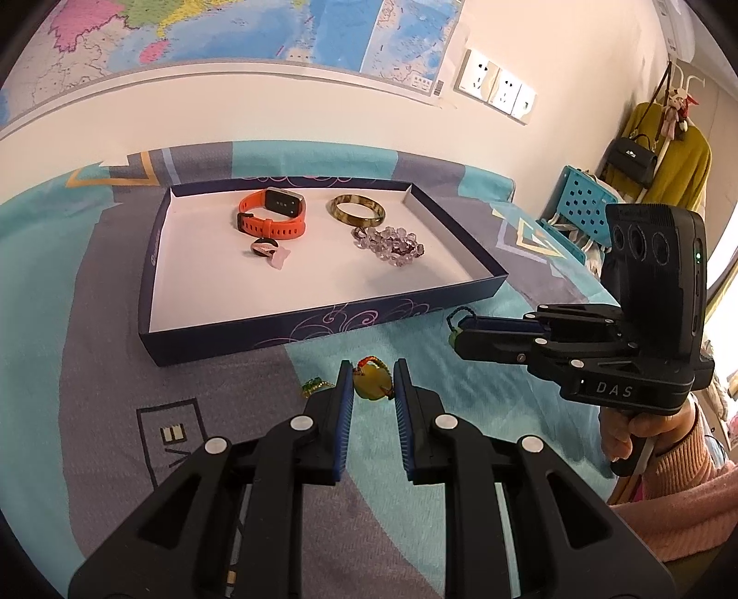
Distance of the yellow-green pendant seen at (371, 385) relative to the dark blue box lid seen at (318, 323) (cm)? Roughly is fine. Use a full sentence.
The direct distance between the dark blue box lid seen at (318, 323) and the yellow-green pendant seen at (371, 385) works out to 6 centimetres.
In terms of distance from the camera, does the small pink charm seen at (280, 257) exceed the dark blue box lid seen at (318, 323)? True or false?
true
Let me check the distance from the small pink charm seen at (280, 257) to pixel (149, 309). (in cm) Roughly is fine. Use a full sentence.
The vector from the small pink charm seen at (280, 257) to pixel (149, 309) has a length of 11 centimetres.
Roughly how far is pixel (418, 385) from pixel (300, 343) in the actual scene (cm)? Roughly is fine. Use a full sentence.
Pixel (418, 385) and pixel (300, 343) sit about 8 centimetres from each other.
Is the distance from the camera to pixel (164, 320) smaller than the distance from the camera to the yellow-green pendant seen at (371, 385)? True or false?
false
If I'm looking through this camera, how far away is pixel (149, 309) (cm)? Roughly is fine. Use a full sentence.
From where the picture was taken, pixel (149, 309) is about 13 centimetres away.
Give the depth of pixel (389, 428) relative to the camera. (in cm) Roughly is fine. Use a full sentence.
In camera coordinates, pixel (389, 428) has a depth of 15 centimetres.
